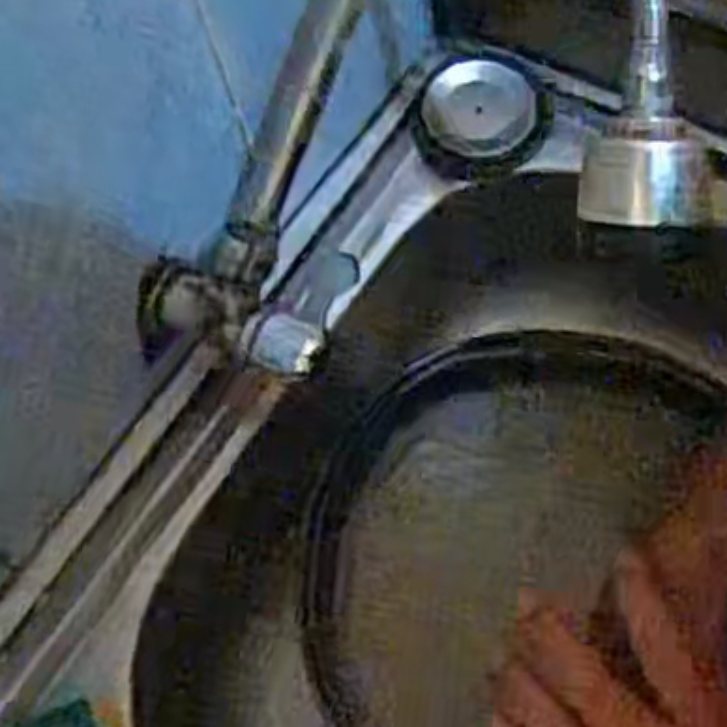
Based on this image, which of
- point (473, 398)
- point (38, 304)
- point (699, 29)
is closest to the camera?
point (38, 304)

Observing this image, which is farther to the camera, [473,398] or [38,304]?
[473,398]

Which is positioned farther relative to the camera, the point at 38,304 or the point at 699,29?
the point at 699,29

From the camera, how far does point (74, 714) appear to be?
0.524m

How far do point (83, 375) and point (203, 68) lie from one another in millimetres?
144

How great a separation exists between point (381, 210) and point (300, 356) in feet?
0.454

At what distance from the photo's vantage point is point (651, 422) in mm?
570

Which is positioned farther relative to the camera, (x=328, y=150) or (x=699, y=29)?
(x=328, y=150)

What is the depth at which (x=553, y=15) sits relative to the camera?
1.976 ft

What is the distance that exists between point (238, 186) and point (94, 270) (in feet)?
0.276

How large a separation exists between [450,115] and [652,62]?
0.234 m

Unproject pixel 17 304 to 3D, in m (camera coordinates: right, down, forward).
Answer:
(-0.133, -0.025, 0.460)

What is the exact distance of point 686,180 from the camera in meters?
0.397

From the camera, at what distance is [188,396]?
55.8 centimetres

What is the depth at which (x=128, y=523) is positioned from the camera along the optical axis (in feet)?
1.846

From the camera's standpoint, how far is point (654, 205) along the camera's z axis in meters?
0.399

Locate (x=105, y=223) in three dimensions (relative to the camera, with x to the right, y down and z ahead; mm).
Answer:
(-105, -59, 476)

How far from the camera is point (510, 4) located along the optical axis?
60.3 cm

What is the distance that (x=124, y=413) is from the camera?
545 mm

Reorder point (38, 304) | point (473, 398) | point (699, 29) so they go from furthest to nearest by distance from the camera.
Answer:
1. point (473, 398)
2. point (699, 29)
3. point (38, 304)

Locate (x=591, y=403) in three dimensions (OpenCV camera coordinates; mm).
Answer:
(115, 19, 575)

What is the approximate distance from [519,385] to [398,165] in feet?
0.467

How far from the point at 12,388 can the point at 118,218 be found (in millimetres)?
80
